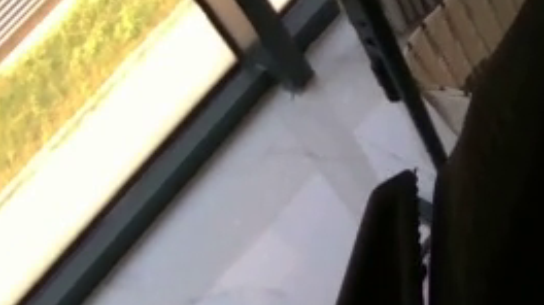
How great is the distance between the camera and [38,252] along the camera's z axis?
1.274 metres

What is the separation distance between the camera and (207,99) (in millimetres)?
1243

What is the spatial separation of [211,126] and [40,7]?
2196 mm

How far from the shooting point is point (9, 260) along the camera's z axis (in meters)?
1.277

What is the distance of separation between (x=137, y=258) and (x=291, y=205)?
28.6cm

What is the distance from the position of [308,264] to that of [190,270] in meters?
0.206

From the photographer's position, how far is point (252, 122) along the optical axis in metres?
1.224

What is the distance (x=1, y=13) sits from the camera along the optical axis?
305.6 cm

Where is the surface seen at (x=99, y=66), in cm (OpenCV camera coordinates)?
(-75.4, -37.8, 322.9)

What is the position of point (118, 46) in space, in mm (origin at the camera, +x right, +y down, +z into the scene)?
(-677, -476, 3258)

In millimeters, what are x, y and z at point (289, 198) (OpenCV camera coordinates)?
(33, 77, 1118)

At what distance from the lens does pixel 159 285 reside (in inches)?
44.80

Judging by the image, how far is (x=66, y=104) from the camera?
317.3 cm

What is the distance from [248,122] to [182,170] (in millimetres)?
142

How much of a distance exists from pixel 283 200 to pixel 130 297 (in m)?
0.301

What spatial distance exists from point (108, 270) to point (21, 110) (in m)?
2.109

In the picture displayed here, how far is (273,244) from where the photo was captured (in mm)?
1088

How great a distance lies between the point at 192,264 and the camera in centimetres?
113.0
